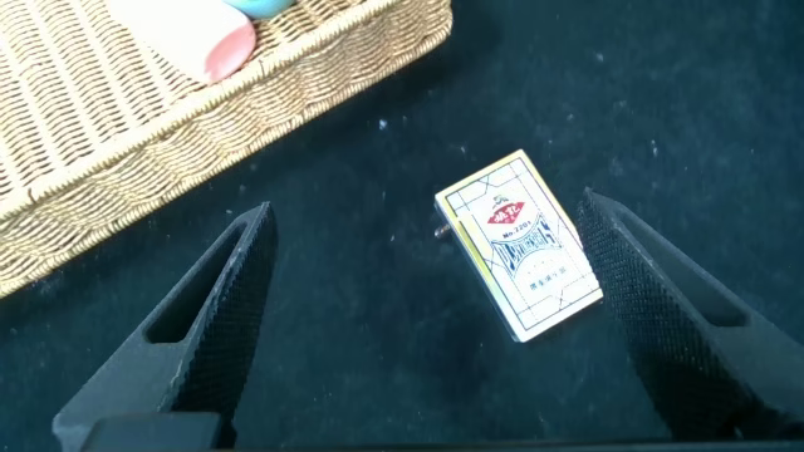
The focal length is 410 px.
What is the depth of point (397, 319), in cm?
24.2
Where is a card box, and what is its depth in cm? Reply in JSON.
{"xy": [520, 245], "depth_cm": 23.2}
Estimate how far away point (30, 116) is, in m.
0.282
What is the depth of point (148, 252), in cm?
26.0
